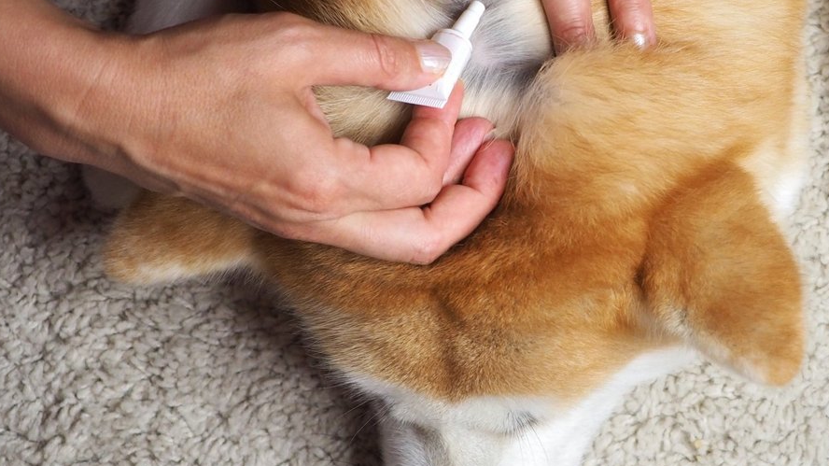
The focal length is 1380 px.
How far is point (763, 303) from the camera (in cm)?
47.4
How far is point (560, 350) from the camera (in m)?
0.521
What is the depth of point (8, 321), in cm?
70.4
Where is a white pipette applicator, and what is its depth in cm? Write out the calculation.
Pixel: (455, 65)
Edges: (420, 105), (481, 3)
Size in the image = sqrt((481 - 420)**2 + (105 - 3)**2) = 119 px
Physical size ~ 4.3 cm
Distance = focal length * physical size / size in the image = 1380 * 4.3 / 119 = 49.9 cm
